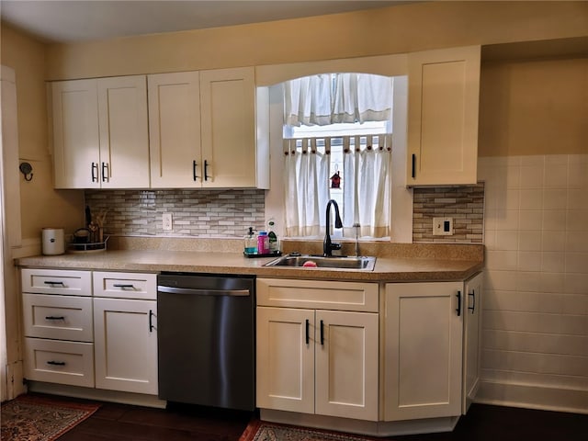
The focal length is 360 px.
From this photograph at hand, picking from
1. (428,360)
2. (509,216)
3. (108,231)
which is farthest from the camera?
(108,231)

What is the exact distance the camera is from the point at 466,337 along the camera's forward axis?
1.94 m

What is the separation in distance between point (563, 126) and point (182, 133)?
2.37 metres

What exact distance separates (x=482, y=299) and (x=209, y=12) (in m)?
2.45

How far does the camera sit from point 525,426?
6.76ft

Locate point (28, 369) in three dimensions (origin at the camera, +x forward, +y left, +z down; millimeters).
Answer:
(2395, 1747, 981)

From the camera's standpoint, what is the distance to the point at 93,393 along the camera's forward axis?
7.75 feet

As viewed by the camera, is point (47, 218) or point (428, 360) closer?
point (428, 360)

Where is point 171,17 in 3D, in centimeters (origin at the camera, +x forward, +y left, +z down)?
(224, 75, -124)

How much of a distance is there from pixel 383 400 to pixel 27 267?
2319 millimetres

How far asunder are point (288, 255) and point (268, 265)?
0.39 metres

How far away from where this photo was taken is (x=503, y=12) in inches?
78.3

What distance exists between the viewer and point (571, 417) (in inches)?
84.6

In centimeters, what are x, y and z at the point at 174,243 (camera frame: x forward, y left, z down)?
(275, 90, 17)

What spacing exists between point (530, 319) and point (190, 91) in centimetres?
261

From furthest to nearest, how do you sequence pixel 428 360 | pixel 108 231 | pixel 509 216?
1. pixel 108 231
2. pixel 509 216
3. pixel 428 360

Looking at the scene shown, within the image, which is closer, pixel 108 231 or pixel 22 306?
pixel 22 306

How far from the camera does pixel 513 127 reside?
2.25 metres

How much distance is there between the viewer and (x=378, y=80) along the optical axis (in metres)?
2.40

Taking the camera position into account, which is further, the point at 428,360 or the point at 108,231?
the point at 108,231

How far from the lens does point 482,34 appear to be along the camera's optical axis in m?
2.01

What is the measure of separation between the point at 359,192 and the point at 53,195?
221 centimetres

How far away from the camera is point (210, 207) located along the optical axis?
8.87 feet
